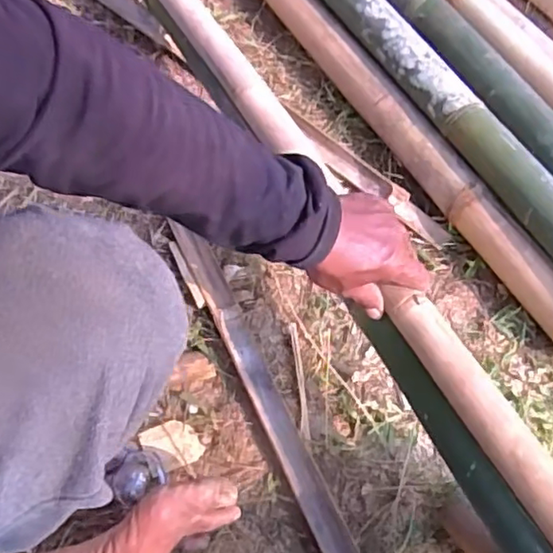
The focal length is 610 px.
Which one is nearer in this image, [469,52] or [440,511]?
[440,511]

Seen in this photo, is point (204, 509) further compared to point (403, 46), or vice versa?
point (403, 46)

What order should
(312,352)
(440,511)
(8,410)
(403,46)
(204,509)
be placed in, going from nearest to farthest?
(8,410), (204,509), (440,511), (312,352), (403,46)

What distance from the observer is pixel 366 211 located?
50.7 cm

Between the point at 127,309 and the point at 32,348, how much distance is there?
0.149ft

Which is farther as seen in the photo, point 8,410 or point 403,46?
point 403,46

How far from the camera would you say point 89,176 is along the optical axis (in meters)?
0.39

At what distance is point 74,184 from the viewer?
39.4 cm

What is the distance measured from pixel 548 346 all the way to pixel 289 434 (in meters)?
0.36

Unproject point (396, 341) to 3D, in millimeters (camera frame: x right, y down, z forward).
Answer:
(115, 62, 556)

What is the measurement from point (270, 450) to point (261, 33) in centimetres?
73.8

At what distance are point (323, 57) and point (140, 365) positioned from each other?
0.81 meters

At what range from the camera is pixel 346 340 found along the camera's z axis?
2.453 ft

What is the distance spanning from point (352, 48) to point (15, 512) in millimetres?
812

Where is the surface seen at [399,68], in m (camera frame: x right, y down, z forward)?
(0.186, -0.305, 0.879)

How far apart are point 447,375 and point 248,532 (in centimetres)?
26.5

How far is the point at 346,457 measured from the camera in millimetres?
661

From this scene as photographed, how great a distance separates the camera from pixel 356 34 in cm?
93.5

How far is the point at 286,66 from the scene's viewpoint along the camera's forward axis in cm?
103.3

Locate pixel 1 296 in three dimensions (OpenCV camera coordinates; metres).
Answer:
(-0.124, 0.010, 0.300)

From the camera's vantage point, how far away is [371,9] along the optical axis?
0.92 meters

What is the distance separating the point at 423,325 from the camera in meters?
0.52

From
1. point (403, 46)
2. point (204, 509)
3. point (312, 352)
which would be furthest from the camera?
point (403, 46)
